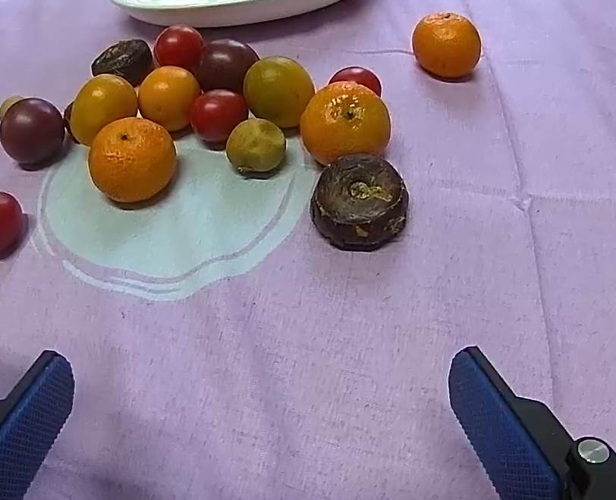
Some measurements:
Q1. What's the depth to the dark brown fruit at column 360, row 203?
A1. ~7.4 inches

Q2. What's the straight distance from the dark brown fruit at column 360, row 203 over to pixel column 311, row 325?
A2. ~2.1 inches

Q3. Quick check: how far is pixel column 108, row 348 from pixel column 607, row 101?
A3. ~12.5 inches

